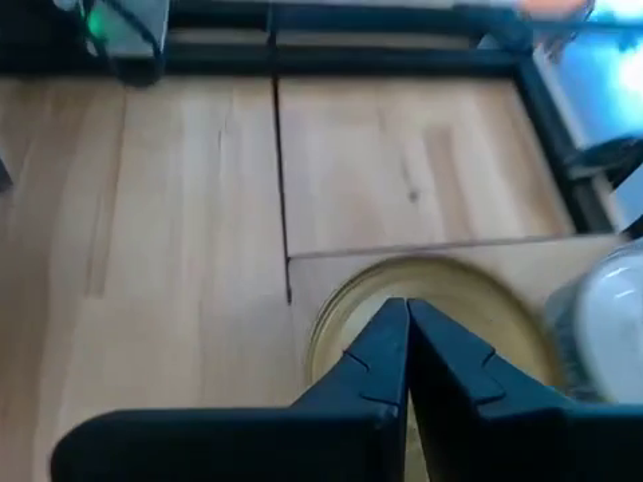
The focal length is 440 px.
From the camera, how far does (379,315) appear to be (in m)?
0.09

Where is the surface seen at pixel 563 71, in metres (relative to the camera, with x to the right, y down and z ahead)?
(0.220, -0.154, 0.371)

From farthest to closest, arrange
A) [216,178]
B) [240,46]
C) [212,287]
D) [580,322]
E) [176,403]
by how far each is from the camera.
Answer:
[240,46], [216,178], [212,287], [176,403], [580,322]

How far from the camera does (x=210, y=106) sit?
0.34 m

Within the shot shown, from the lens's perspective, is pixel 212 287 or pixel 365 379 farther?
pixel 212 287

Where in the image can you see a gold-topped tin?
(496,315)

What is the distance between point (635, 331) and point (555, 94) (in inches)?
10.41

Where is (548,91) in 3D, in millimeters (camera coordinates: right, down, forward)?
(193, -127, 350)

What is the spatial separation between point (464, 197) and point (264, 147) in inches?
5.97

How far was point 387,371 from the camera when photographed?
0.220 ft

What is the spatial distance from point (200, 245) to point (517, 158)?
245 millimetres

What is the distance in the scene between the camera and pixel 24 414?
0.24 m

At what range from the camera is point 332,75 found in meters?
0.37

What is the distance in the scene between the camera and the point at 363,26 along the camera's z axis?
0.38 meters

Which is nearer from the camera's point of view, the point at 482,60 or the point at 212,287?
the point at 212,287

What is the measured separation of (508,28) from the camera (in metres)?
0.39

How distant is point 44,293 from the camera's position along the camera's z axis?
10.64 inches

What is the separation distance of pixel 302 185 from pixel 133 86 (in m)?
0.16
